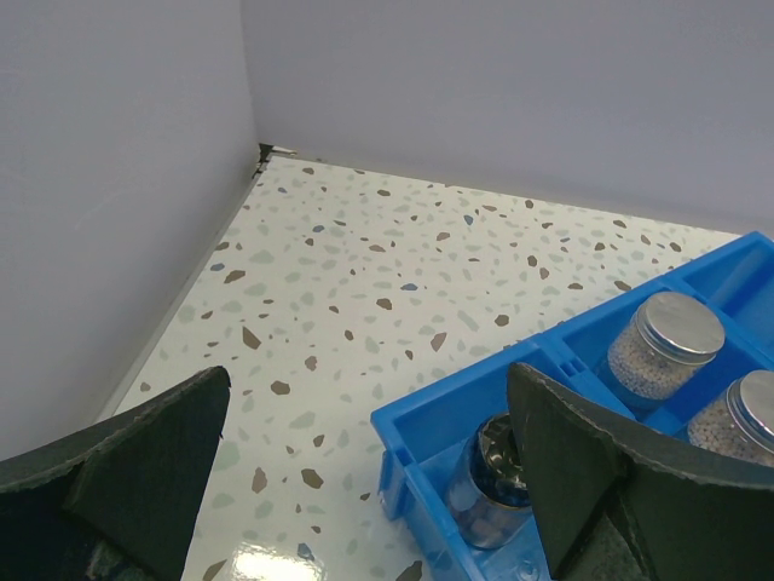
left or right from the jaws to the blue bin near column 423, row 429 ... right
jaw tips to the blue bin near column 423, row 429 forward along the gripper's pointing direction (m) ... 0.08
